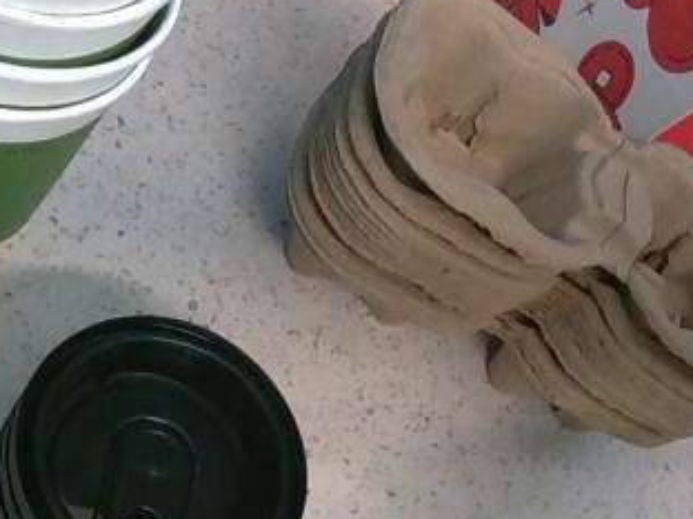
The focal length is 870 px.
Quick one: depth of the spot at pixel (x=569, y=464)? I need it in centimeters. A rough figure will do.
about 40 cm
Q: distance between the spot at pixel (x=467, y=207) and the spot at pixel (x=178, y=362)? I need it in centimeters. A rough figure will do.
about 10 cm
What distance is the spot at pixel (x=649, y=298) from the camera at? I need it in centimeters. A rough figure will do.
about 31 cm
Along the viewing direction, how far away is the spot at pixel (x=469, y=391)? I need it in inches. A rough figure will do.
about 15 in
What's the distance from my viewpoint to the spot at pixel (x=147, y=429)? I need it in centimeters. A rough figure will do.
about 26 cm
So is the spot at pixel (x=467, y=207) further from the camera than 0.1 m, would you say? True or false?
true
